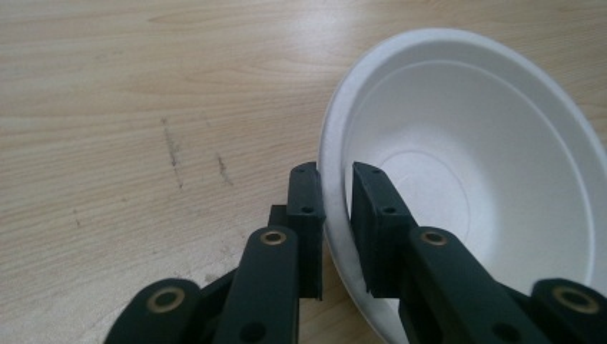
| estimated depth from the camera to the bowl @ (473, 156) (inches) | 7.0 |
